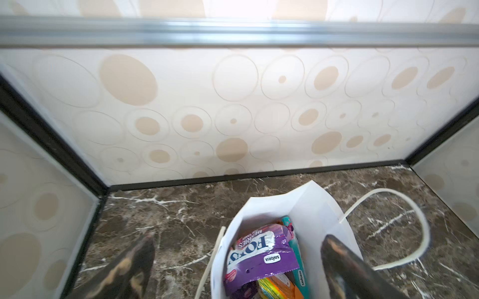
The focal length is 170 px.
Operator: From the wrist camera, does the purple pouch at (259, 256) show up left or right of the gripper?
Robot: Going by the photo, right.
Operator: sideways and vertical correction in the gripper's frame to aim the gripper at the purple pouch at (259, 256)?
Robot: The gripper should go 0.032 meters to the right and 0.155 meters down.
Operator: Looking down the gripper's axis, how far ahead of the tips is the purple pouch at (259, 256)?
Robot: Approximately 0.090 meters.
